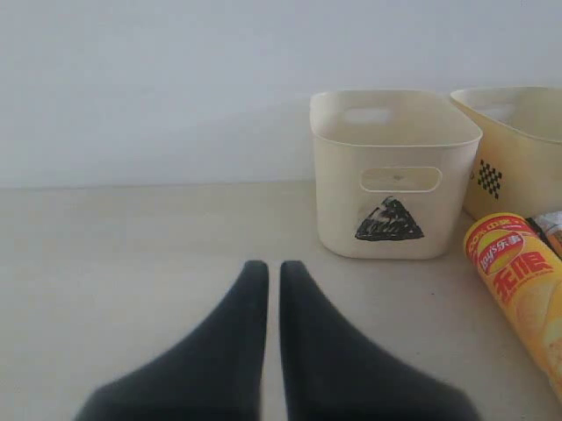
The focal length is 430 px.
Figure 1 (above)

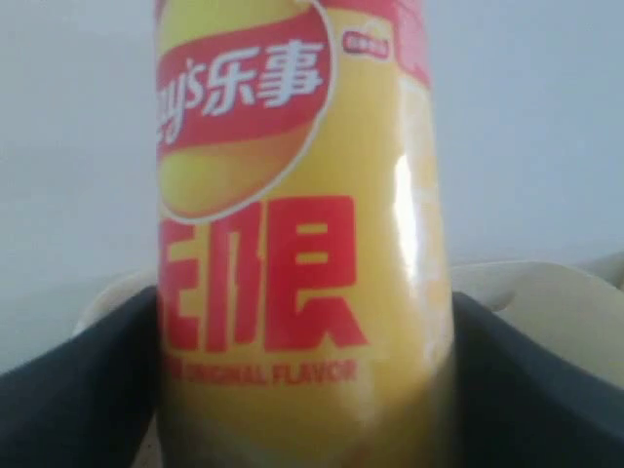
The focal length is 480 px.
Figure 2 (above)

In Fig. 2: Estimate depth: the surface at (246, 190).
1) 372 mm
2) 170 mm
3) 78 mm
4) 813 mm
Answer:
3
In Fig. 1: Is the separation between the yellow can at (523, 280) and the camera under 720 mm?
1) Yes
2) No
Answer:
1
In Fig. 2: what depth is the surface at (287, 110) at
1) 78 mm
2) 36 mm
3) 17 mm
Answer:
1
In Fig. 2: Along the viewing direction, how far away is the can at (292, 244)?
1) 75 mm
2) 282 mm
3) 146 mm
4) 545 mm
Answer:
1
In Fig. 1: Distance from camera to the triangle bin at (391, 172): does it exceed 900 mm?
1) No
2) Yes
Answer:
1
